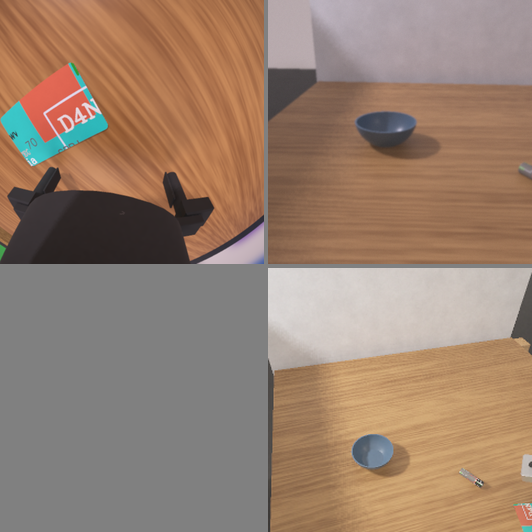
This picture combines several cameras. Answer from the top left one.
**How far into the scene is the surface at 96,57, counting from the camera in cm? Number only.**
8.7

**From where this photo was taken, how far away is the card at pixel 54,116 in cm? Number only.**
9.9

**What distance is the surface at 5,171 from the camera at in cm? Number only.**
11.5

**Find the depth of the surface at 71,138. Answer in cm. Number only.**
10.7

**How far off is the card at pixel 54,116 from the surface at 141,154 in cm? Number only.**
7.4

